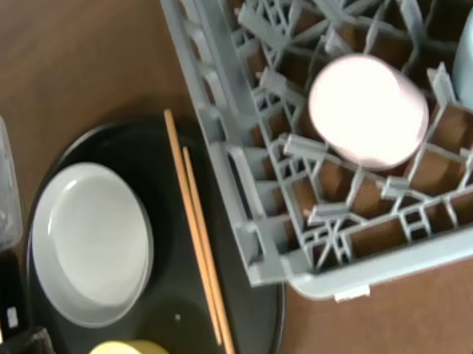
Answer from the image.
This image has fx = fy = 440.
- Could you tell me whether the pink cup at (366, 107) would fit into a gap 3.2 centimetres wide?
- no
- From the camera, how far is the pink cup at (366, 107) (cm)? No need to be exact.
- Its depth is about 27 centimetres.
